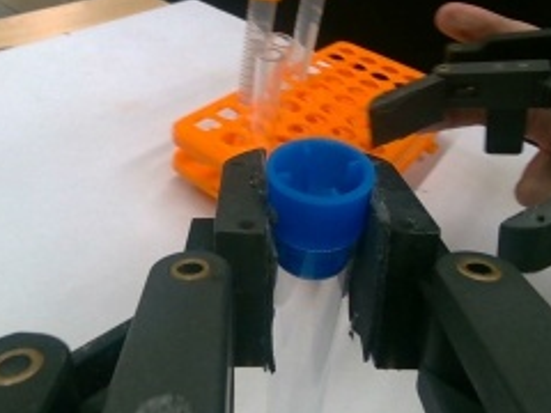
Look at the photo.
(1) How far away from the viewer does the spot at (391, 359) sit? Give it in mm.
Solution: I'd say 87 mm.
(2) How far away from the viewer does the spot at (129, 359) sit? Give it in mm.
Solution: I'd say 56 mm.
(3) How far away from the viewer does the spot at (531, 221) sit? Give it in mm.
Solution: I'd say 161 mm.
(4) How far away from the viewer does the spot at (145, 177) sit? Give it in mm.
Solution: I'd say 342 mm.
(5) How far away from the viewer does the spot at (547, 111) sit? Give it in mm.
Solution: I'd say 243 mm.
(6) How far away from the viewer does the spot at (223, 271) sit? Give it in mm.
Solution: I'd say 73 mm.
